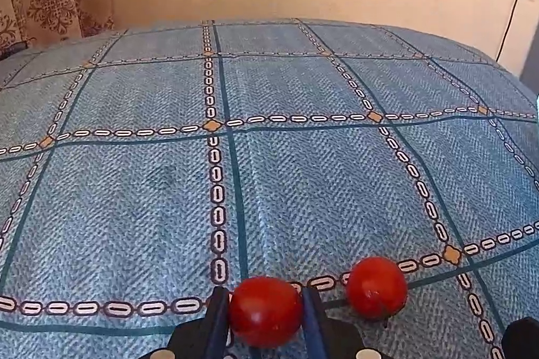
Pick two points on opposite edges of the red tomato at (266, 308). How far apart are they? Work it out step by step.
Actual size ≈ 2.7 cm
Edge pixels: (266, 276), (266, 347)
Size in the image = 347 − 276 = 71 px
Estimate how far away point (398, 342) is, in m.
0.129
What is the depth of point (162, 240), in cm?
15.8
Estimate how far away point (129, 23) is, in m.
0.875
